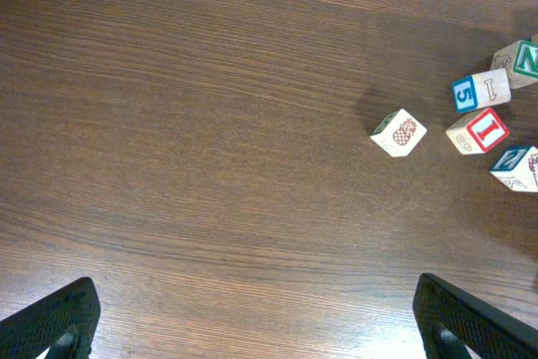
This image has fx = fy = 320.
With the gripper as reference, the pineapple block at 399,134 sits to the right.
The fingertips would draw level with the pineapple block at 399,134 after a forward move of 0.201m.
